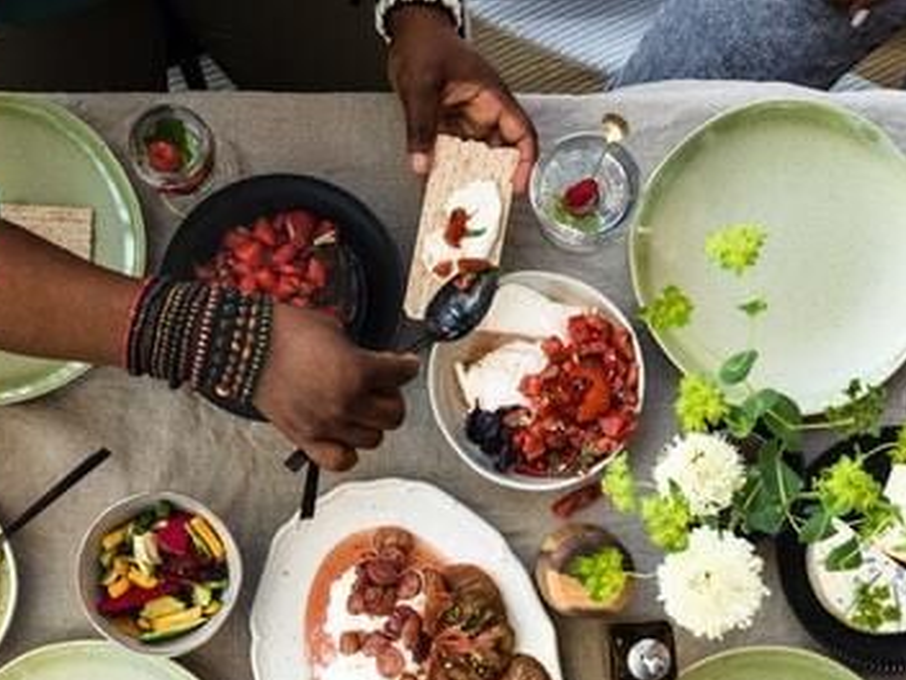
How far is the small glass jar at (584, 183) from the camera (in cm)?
146.9
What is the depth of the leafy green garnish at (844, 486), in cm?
120.1
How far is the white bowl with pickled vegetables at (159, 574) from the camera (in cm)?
139.6
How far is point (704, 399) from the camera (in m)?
1.220
